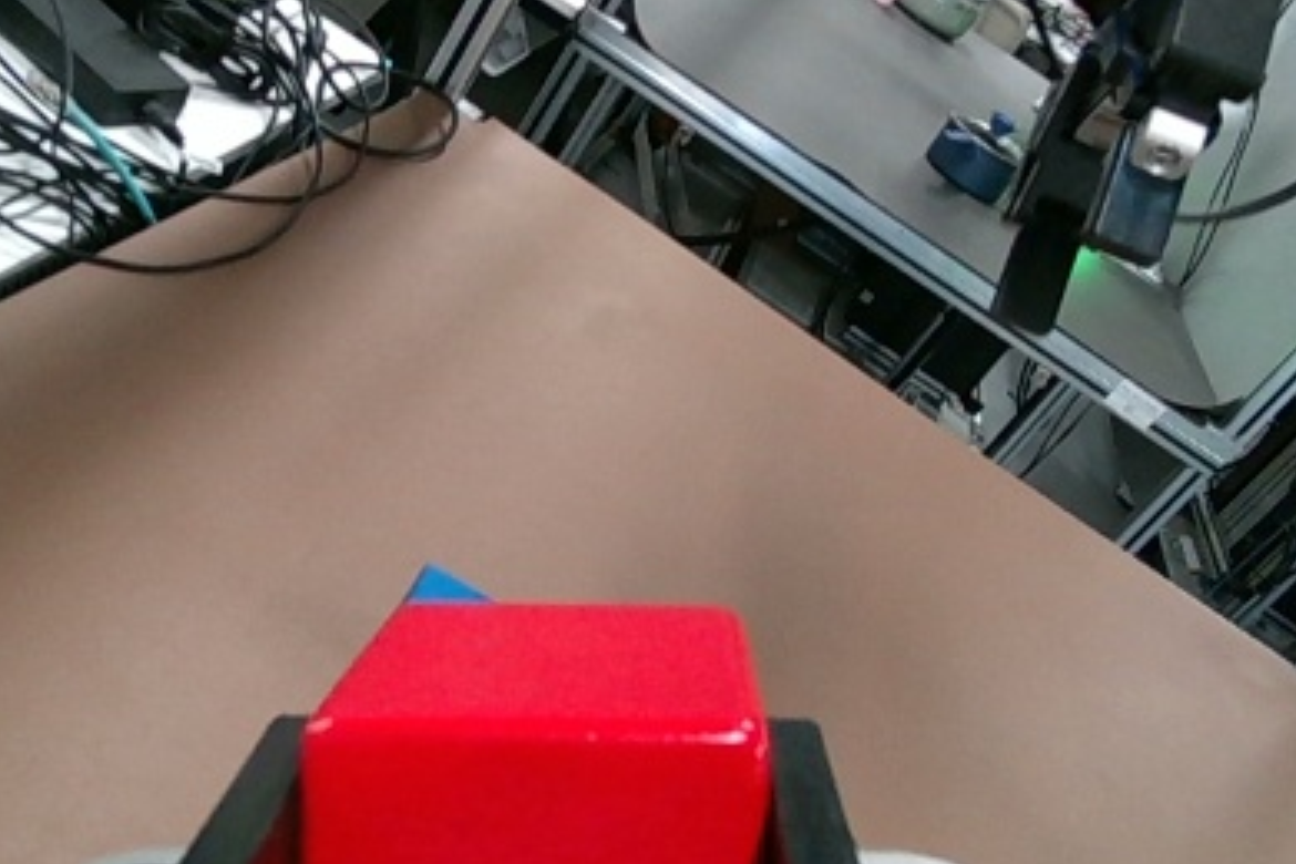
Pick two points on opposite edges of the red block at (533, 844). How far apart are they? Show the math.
Real size ≈ 4.8 cm
Opposite edges: (304, 844), (762, 844)
Size in the image = 762 − 304 = 458 px
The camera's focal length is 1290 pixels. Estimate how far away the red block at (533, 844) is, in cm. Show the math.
Depth = focal length × real size ÷ size in the image = 1290 × 4.8 ÷ 458 = 13.5 cm
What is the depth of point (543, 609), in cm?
17.4
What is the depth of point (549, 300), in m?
1.175
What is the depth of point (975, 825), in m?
0.893
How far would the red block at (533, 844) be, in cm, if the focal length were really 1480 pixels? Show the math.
Depth = focal length × real size ÷ size in the image = 1480 × 4.8 ÷ 458 = 15.5 cm
